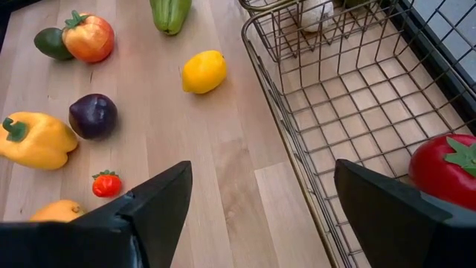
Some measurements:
The approach-axis offset between the TCP and the small tomato near (88, 33) is 332 millimetres.
The three-part move needed to put the fingertips on the red tomato near (108, 183) is 179 millimetres left, 113 millimetres down and 172 millimetres forward.
In the tool frame, the up-or-down offset from the tool line to the small tomato near (88, 33) is 73 millimetres up.
To center the lemon near (204, 74) on the tool axis, the gripper moves 57 millimetres left and 17 millimetres up.
Along the gripper's pointing direction, the lemon near (204, 74) lies ahead of the fingertips by 237 millimetres.
In the pointing direction, the distance still to close between the jaws and the orange-yellow pepper near (39, 138) is 199 millimetres.
Measured left/right from the fingertips, the orange-yellow pepper near (39, 138) sits 276 millimetres left.
